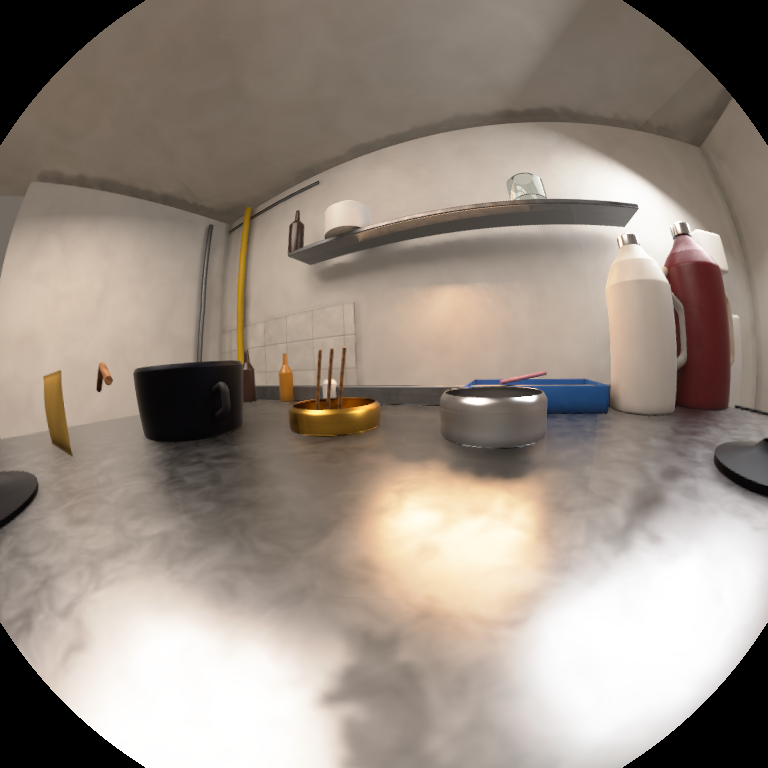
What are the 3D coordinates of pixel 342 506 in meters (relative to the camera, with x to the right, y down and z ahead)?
(-0.052, 0.155, 0.318)

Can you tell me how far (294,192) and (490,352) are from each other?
192.1 centimetres

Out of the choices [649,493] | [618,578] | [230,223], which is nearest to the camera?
[618,578]

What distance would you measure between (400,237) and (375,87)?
3.337 feet

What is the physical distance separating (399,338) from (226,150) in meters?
1.90

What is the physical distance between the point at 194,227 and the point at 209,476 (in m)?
2.58

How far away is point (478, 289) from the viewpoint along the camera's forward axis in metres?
1.28

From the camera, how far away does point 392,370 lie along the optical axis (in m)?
1.53

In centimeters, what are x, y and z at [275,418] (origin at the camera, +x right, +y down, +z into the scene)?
(-38.4, 12.2, 90.6)

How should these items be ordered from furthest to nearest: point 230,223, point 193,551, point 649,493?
1. point 230,223
2. point 649,493
3. point 193,551

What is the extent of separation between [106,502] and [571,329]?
1655 mm

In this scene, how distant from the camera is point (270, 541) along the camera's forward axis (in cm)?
23.4

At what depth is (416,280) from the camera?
142.0 cm

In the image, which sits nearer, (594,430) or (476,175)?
(594,430)

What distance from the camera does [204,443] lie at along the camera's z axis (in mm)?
578

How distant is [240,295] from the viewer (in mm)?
1991

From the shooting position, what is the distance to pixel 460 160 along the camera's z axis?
1208 millimetres

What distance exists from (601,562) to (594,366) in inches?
49.82

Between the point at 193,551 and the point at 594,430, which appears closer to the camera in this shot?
the point at 193,551

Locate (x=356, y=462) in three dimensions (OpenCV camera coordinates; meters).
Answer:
(-0.050, 0.142, 0.477)

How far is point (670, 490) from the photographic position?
200 millimetres

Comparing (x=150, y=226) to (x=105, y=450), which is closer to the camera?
(x=105, y=450)

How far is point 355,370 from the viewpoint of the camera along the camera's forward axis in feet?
5.31
